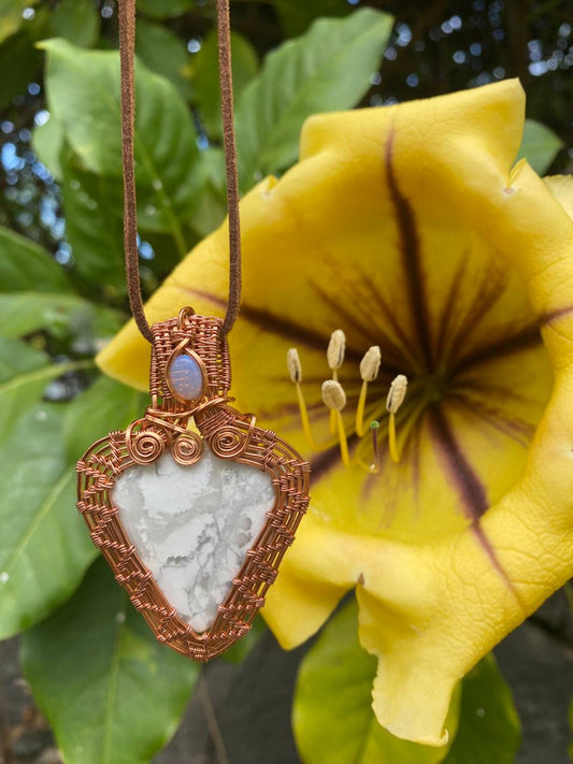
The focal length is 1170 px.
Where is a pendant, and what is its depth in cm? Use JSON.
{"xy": [194, 498], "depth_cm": 25.6}
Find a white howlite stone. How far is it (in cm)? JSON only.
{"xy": [194, 525], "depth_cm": 25.7}
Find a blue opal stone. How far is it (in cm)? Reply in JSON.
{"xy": [186, 377], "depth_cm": 25.5}
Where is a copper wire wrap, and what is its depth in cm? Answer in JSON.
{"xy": [187, 450], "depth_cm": 25.4}
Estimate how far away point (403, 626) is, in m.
0.279
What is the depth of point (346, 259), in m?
0.319
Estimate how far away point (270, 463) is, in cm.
25.5
